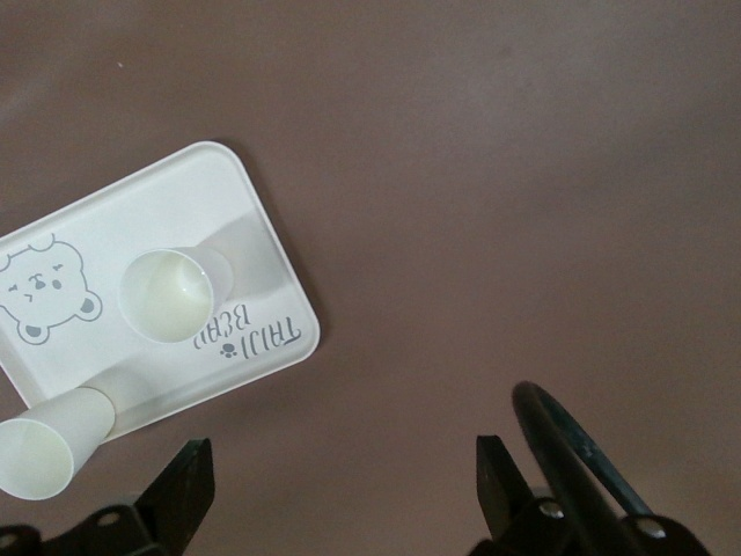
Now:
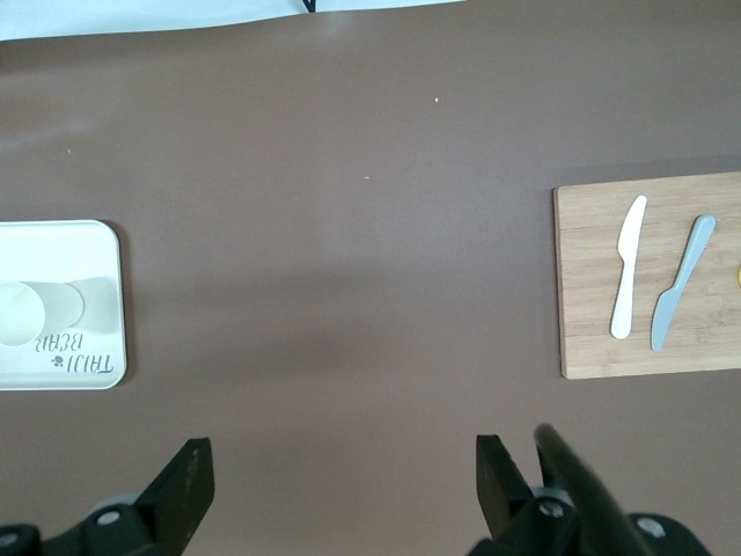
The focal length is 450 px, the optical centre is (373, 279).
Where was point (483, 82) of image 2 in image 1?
out of view
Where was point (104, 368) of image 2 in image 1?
[290, 336]
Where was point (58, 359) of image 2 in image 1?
[228, 348]
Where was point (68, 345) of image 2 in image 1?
[233, 325]
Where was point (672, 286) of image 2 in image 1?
out of view
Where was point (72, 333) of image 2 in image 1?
[231, 308]
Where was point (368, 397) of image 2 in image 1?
[648, 234]
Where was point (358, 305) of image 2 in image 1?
[597, 113]
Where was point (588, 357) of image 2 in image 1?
out of view
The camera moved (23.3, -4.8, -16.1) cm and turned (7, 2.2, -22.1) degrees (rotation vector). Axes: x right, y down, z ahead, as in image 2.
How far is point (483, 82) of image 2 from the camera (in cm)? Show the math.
In image 1: out of view, so can't triangulate
Depth: about 54.6 cm
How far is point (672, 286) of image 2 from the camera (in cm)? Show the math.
In image 1: out of view, so can't triangulate
Depth: about 54.3 cm
